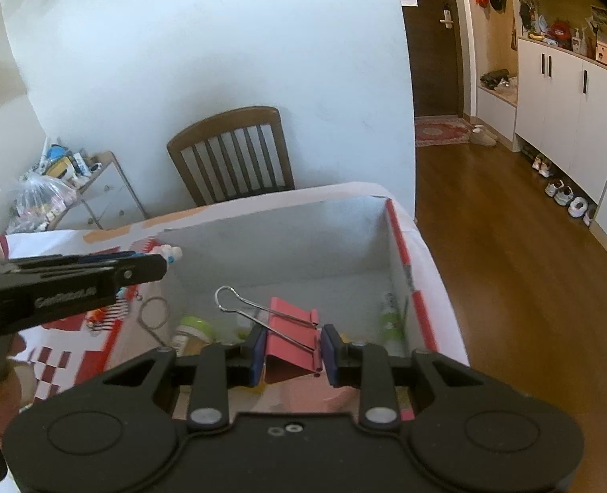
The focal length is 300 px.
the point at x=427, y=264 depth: 0.35 metres
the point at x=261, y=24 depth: 0.82 metres
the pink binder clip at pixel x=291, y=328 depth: 0.14 metres
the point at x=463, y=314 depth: 1.08 metres
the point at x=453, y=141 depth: 2.13 metres
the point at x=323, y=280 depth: 0.36 metres
